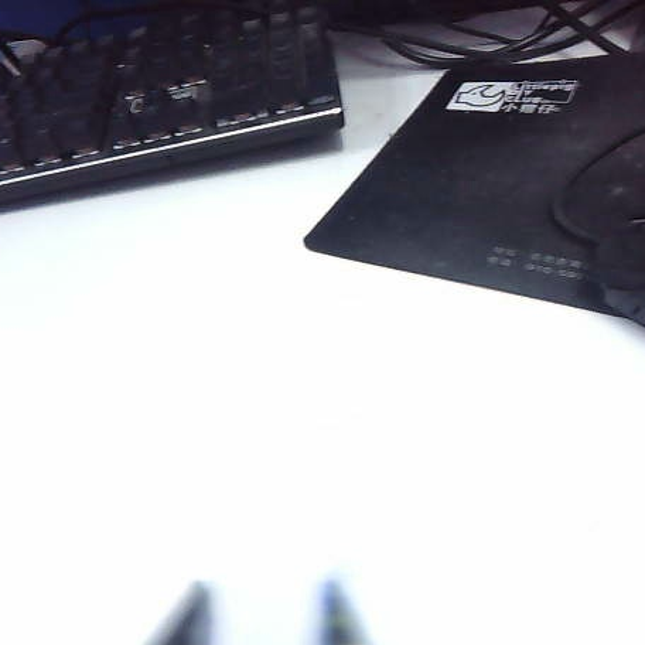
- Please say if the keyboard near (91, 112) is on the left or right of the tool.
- Left
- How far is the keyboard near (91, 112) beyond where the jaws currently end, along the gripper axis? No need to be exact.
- ~14 inches
